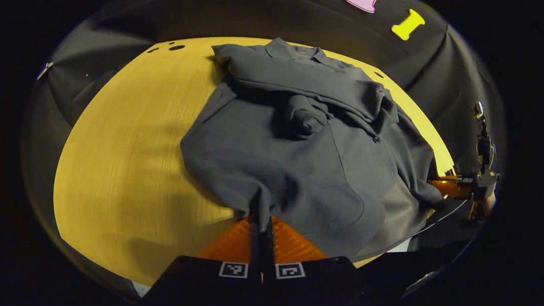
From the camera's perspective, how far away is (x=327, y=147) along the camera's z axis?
20.1 centimetres

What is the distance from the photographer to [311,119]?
18.7 centimetres

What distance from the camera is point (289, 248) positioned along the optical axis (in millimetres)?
89

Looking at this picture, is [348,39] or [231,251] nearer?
[231,251]

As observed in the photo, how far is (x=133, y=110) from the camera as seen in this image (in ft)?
0.605

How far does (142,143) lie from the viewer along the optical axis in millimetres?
161

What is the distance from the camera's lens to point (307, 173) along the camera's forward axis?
174mm

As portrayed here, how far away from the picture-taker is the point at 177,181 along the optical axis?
0.148 m

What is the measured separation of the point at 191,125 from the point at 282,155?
0.412 ft

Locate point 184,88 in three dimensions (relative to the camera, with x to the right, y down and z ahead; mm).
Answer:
(-149, -126, 229)

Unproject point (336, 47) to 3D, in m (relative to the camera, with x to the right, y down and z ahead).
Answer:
(0.269, -0.478, 0.485)

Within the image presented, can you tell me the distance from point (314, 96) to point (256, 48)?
27.1 cm

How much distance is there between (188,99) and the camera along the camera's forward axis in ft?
0.711

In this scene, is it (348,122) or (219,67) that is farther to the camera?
(219,67)

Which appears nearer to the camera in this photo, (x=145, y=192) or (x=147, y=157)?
(x=145, y=192)

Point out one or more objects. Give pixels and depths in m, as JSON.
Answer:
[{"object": "grey shirt", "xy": [294, 157], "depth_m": 0.185}, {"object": "collar", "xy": [294, 50], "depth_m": 0.390}]

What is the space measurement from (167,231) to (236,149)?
0.125 metres

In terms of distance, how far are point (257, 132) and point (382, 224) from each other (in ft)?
0.689
